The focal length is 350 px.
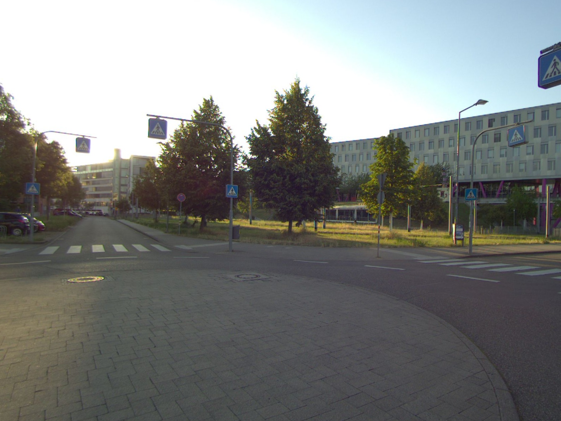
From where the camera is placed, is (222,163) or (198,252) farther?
(222,163)

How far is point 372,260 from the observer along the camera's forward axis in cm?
1401

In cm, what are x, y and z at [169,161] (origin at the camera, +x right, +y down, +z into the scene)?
(-887, -379, 2836)

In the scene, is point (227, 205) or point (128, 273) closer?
point (128, 273)

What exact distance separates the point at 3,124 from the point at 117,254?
10.6 meters

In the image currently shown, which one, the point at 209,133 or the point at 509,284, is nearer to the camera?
the point at 509,284

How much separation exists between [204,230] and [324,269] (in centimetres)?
1954

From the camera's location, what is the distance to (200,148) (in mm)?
28073

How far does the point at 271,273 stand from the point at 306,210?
539 inches

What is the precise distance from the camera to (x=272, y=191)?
894 inches

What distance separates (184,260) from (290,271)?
4556 mm

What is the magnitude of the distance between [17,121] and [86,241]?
24.0 ft

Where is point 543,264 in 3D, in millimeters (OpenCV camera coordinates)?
(10258, 2018, 13345)

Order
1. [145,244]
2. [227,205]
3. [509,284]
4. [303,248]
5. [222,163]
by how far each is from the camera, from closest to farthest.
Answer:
[509,284], [303,248], [145,244], [222,163], [227,205]

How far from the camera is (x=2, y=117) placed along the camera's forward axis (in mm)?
19075

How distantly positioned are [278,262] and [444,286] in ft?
20.1

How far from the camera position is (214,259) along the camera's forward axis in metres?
13.6

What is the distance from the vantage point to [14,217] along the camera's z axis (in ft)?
77.7

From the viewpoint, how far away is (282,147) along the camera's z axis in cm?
2386

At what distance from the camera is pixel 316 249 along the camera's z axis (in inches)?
692

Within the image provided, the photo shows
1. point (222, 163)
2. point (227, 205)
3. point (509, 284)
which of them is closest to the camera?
point (509, 284)

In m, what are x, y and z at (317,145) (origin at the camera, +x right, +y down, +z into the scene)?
(2.41, -4.13, 22.97)

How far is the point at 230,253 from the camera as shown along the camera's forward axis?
16339mm
